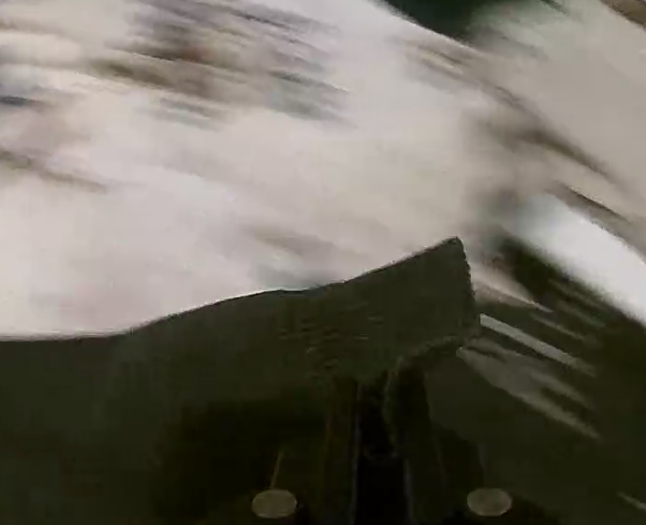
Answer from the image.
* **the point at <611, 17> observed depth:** 0.745 meters.
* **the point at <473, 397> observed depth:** 0.374 meters.
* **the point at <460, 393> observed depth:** 0.374 meters.
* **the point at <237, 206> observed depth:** 0.440 meters.
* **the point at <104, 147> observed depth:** 0.445 meters.
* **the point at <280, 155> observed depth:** 0.476 meters.
